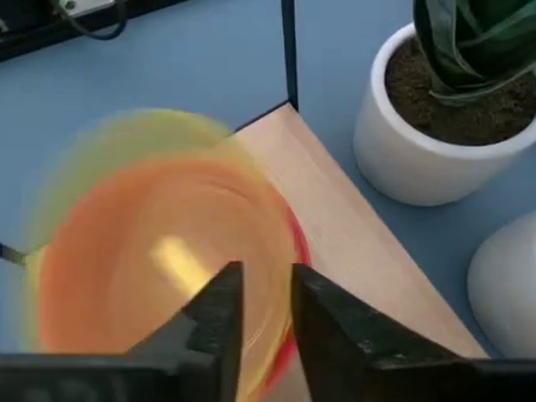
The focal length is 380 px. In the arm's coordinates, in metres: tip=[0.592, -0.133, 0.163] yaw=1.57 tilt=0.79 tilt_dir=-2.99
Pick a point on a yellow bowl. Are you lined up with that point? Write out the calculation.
Yellow bowl: at (146, 265)
Where the gripper would land if it went straight down: (283, 336)
Offset right in the image ≈ -0.057 m
Offset up in the image ≈ 0.021 m
Image right, in the arm's axes = (cos(yaw), sin(yaw)) = (cos(1.57), sin(1.57)) = (0.001, 1.000)
Image up, in the arm's axes = (-sin(yaw), cos(yaw)) = (-1.000, 0.001)
Move = offset right × image right + offset up × image up = -0.057 × (0.001, 1.000) + 0.021 × (-1.000, 0.001) = (-0.021, -0.057) m
Goal = tip + move = (0.592, -0.133) + (-0.021, -0.057) = (0.571, -0.190) m
Distance to move = √((-0.021)² + (-0.057)²) = 0.061 m
Lined up (within 0.02 m)? 0.061 ≥ 0.02, so no
